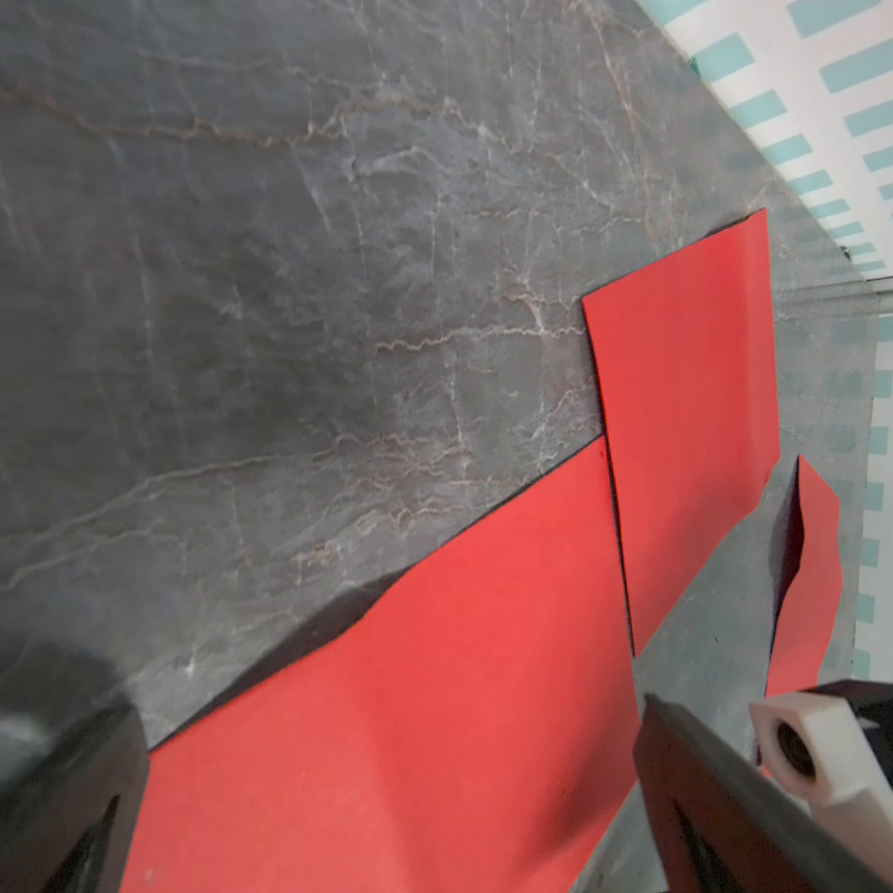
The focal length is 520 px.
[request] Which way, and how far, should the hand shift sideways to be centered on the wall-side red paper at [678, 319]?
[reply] Right by 134 millimeters.
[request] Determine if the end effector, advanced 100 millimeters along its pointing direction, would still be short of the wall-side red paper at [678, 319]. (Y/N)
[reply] Y.
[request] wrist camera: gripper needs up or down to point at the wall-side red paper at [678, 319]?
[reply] Up.
